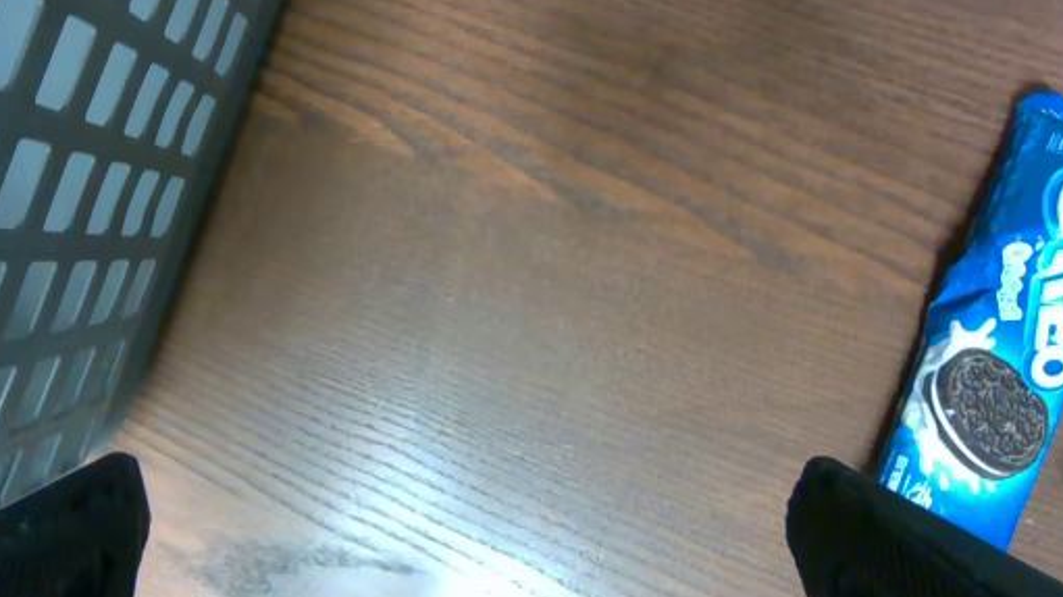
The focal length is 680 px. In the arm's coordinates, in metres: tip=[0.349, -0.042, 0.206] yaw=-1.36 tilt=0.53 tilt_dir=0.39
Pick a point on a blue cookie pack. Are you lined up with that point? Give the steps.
Blue cookie pack: at (1009, 323)
Spot straight below the gripper: (508, 359)
Error right in the picture ≈ 0.196 m
Error up in the picture ≈ 0.021 m
Picture right, in the arm's axes = (cos(yaw), sin(yaw)) = (cos(-1.36), sin(-1.36)) = (0.209, -0.978)
Picture up, in the arm's axes = (-sin(yaw), cos(yaw)) = (0.978, 0.209)
Move = error right × picture right + error up × picture up = 0.196 × (0.209, -0.978) + 0.021 × (0.978, 0.209) = (0.062, -0.187) m
Target = tip + move = (0.349, -0.042) + (0.062, -0.187) = (0.411, -0.229) m
Length of the move = √(0.062² + (-0.187)²) = 0.197 m
Lined up (within 0.02 m)? 0.197 ≥ 0.02, so no
